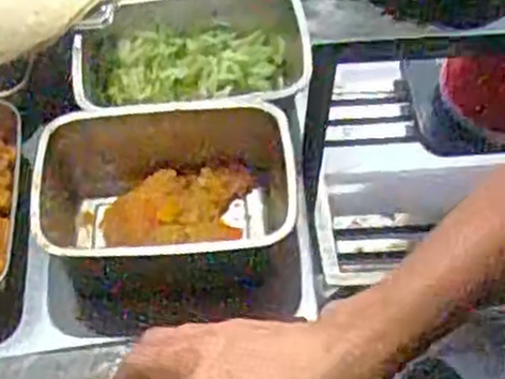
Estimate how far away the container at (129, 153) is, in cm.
59.7
